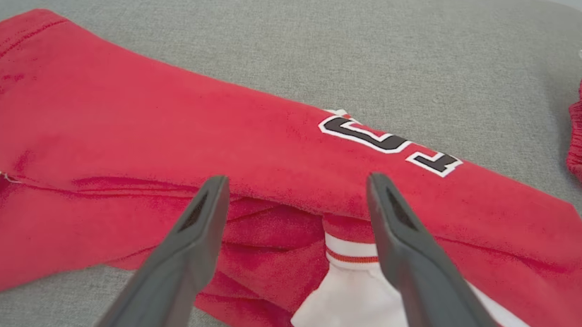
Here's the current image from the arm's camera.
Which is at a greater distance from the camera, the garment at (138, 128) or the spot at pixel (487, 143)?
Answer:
the spot at pixel (487, 143)
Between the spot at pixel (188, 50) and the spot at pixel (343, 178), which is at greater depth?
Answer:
the spot at pixel (188, 50)
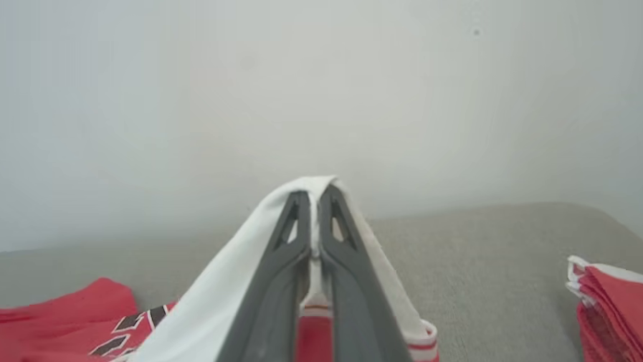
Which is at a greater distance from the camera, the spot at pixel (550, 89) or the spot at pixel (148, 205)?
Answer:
the spot at pixel (148, 205)
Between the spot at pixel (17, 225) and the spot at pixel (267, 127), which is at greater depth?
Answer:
the spot at pixel (17, 225)
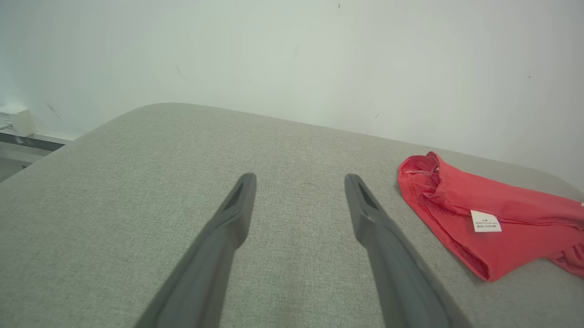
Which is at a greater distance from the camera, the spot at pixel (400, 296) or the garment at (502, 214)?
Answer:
the garment at (502, 214)
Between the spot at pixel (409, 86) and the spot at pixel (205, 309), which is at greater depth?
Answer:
the spot at pixel (409, 86)
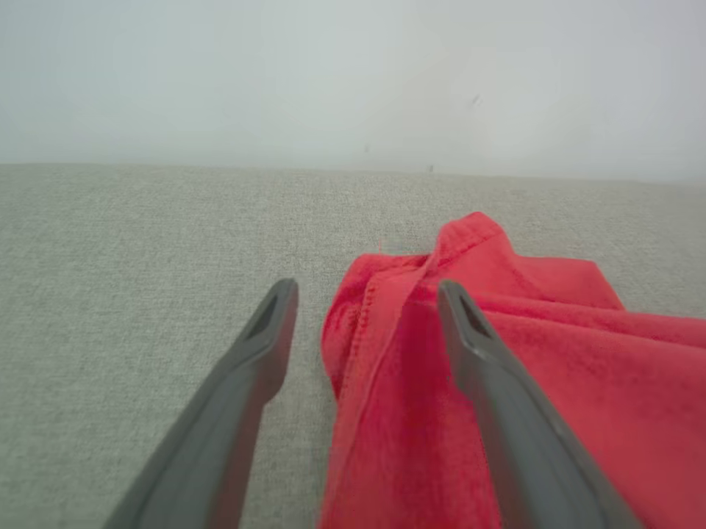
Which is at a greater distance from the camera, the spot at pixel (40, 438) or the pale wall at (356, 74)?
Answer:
the pale wall at (356, 74)
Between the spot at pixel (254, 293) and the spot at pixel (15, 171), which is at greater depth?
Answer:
the spot at pixel (15, 171)
